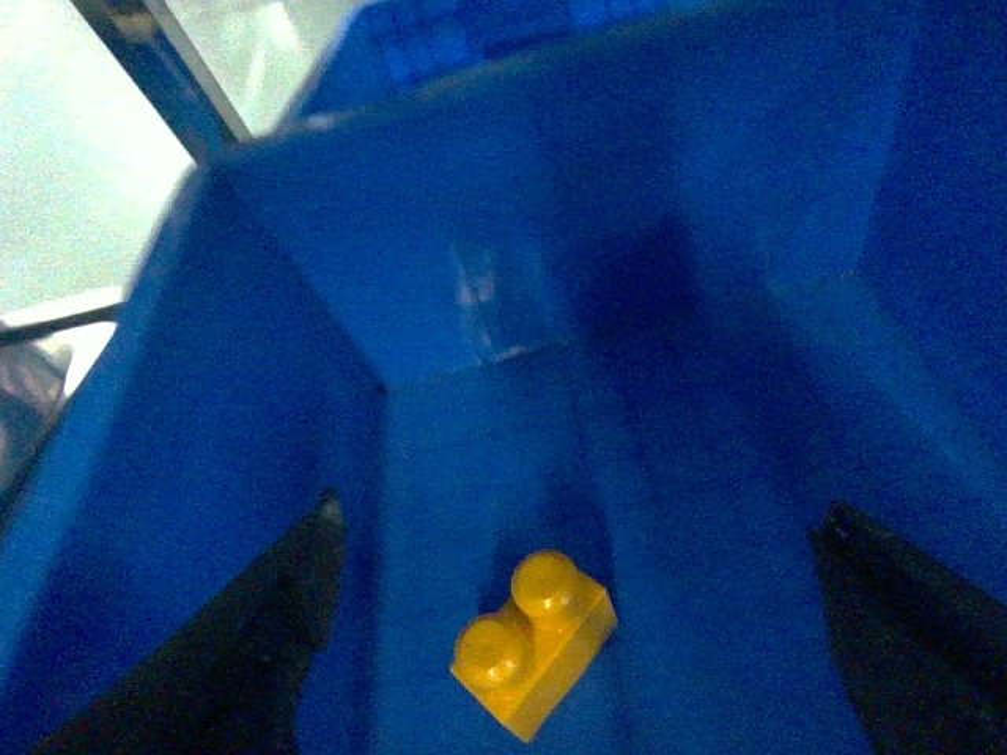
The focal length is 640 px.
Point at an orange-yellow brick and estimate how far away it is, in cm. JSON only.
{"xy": [534, 642], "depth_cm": 24.4}
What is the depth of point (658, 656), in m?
0.274
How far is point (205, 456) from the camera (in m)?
0.236
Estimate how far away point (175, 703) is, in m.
0.064
